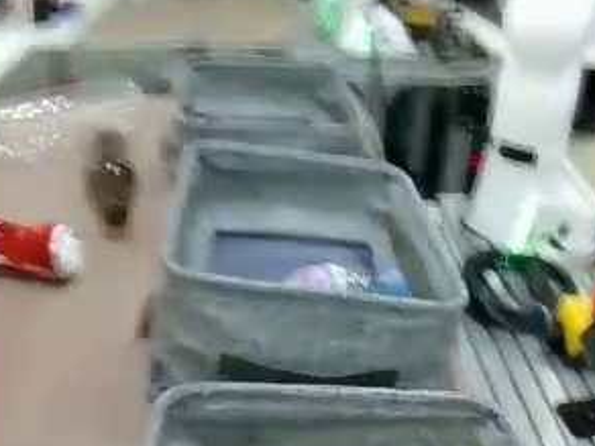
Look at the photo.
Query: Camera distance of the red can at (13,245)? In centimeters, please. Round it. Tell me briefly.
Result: The depth of the red can at (13,245) is 65 centimeters.
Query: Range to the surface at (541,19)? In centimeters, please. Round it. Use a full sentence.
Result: The camera is separated from the surface at (541,19) by 86 centimeters.
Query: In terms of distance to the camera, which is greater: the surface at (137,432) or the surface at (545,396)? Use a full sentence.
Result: In terms of distance to the camera, between the surface at (137,432) and the surface at (545,396) the larger belongs to the surface at (545,396).
